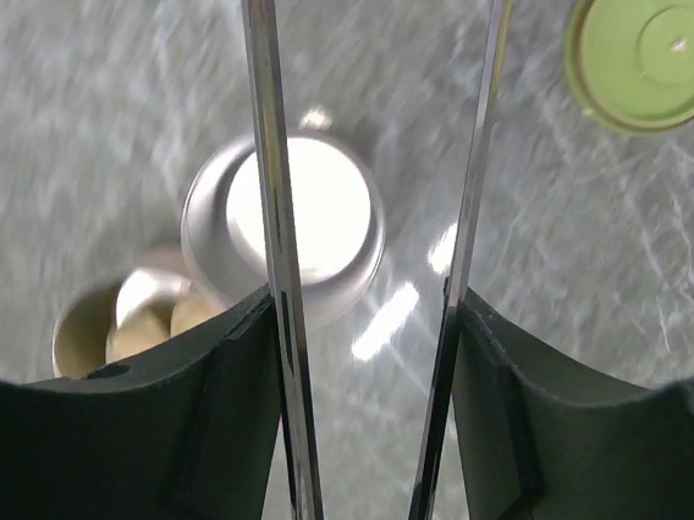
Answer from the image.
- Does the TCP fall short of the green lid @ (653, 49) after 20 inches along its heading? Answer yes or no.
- No
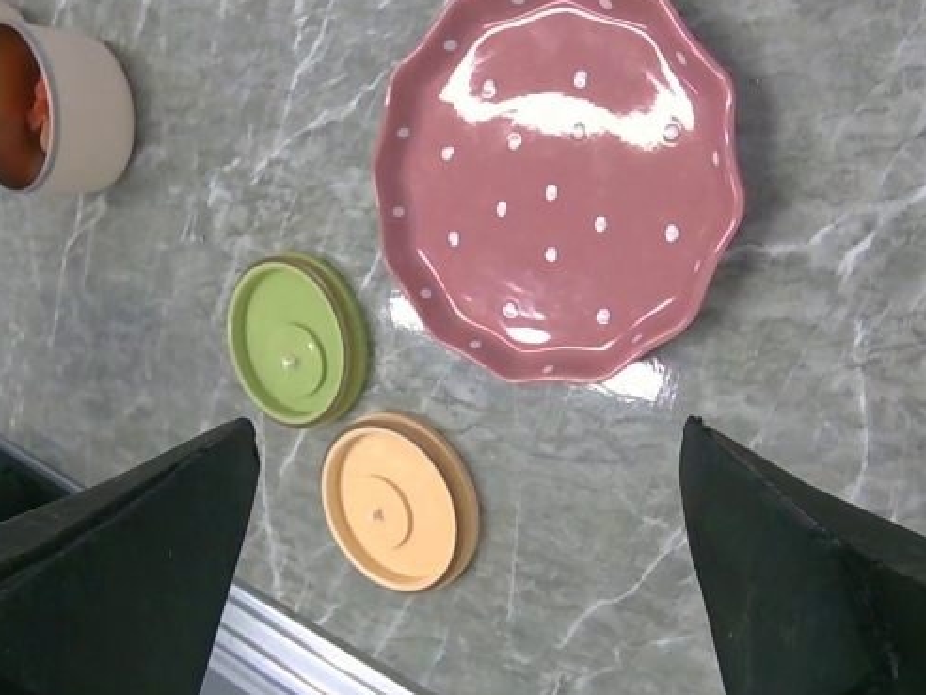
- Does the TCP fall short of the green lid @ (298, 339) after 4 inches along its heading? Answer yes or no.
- Yes
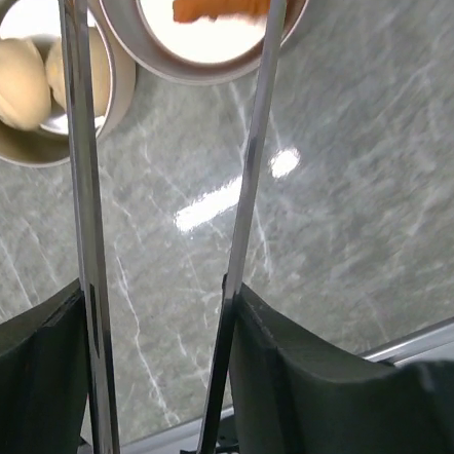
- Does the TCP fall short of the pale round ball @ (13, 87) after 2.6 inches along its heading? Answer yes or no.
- Yes
